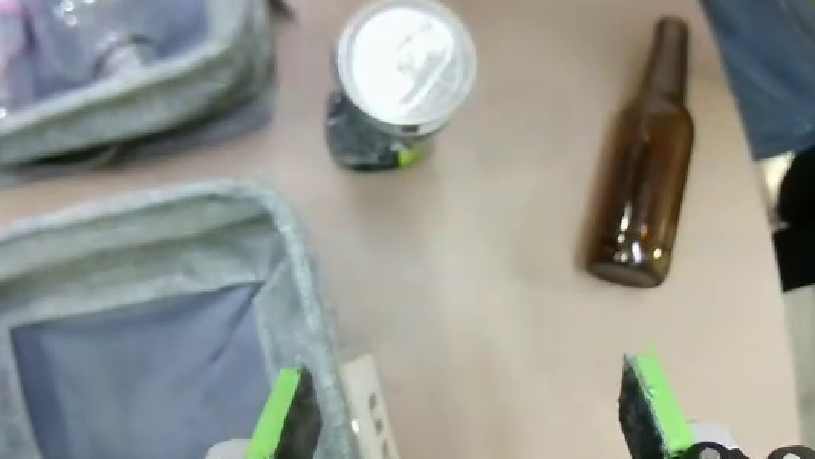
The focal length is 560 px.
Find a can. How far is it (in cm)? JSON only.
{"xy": [405, 52], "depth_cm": 21.5}
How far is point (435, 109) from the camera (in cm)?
21.7
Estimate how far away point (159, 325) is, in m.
0.275
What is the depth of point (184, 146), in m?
0.307
